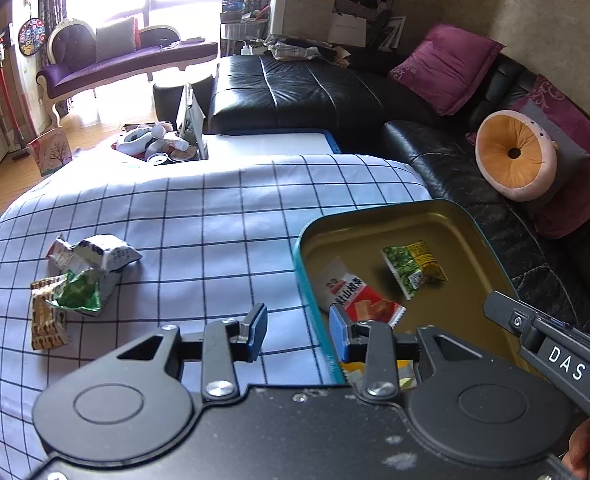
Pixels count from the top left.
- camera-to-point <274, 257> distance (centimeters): 24.3
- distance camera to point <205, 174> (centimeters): 28.3
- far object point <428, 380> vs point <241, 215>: point <241, 215>
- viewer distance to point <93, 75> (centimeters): 134.1
